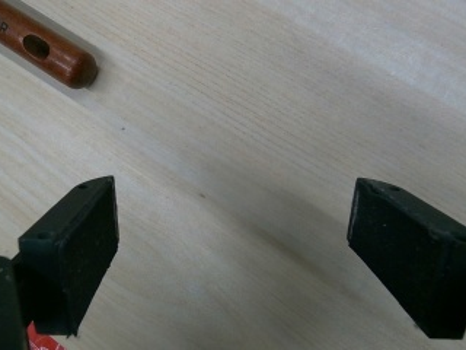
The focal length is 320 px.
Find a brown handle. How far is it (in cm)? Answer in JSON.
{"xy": [31, 40], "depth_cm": 13.8}
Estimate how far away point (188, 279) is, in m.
0.145
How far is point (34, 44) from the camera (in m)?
0.139
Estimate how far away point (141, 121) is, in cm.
14.5
